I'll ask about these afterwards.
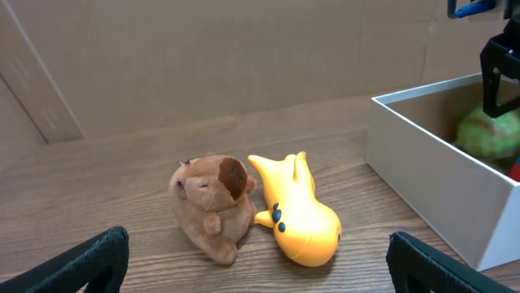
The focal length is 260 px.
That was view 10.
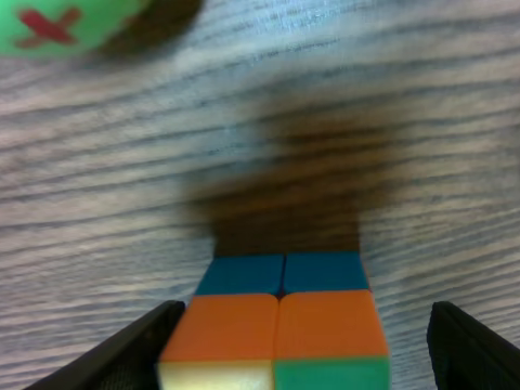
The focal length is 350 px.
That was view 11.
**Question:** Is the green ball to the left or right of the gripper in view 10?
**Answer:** right

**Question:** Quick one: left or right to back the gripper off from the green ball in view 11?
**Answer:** right

